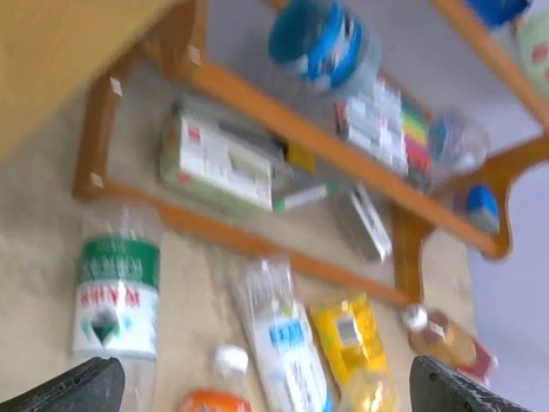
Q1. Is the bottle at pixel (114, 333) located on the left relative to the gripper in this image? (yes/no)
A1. yes

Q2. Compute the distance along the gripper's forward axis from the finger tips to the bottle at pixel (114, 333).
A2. 5.3 in

